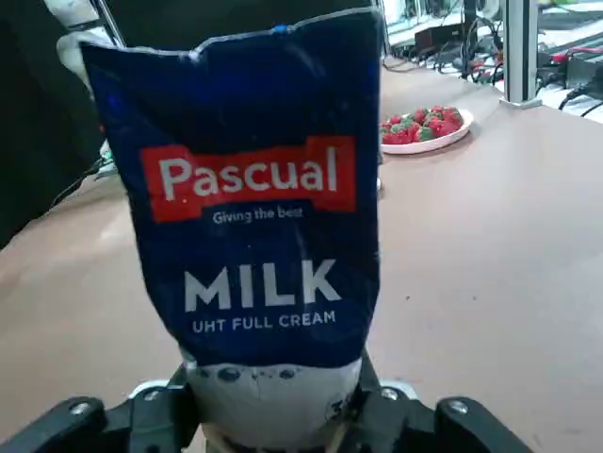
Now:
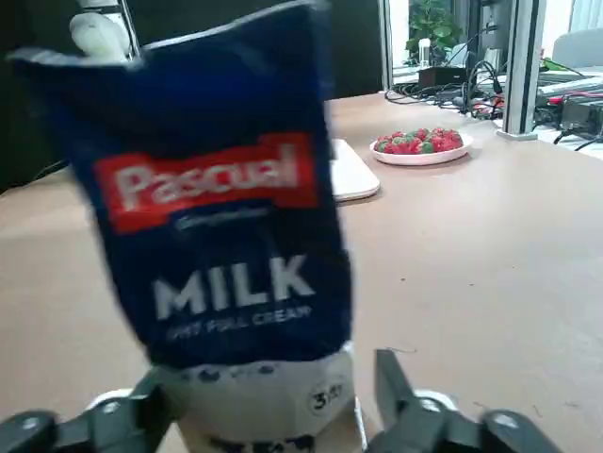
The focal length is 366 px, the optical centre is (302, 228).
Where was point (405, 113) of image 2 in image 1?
[404, 86]
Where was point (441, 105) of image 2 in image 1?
[441, 69]
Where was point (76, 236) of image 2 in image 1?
[97, 270]
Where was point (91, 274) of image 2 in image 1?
[116, 313]
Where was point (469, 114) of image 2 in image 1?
[470, 79]
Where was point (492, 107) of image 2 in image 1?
[494, 67]
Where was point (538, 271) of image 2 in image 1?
[541, 276]
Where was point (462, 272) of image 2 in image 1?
[465, 283]
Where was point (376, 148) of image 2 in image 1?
hidden
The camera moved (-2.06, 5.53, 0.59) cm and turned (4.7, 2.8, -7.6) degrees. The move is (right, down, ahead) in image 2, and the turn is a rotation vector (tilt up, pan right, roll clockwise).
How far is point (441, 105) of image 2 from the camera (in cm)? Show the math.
Same point in image 1: (441, 69)
Lens distortion: small
Corrected for the turn = (441, 69) rotated by (-4.7, -2.8, 7.6) degrees = (434, 123)
Shift in y = 123 − 105 = 18 px
Pixels from centre = 123 − 228 = -105 px
Depth = (focal length × move down − pixels from centre × move ahead) / shift = (366 × 5.53 − (-105) × 0.59) / 18 = (2023.98 − (-61.95)) / 18 = 2085.93 / 18 = 115.9 cm
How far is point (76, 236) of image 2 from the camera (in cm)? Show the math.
Same point in image 1: (97, 270)
Lens distortion: small
Corrected for the turn = (97, 270) rotated by (-4.7, -2.8, 7.6) degrees = (65, 272)
Shift in y = 272 − 236 = 36 px
Pixels from centre = 272 − 228 = 44 px
Depth = (focal length × move down − pixels from centre × move ahead) / shift = (366 × 5.53 − 44 × 0.59) / 36 = (2023.98 − 25.96) / 36 = 1998.02 / 36 = 55.5 cm
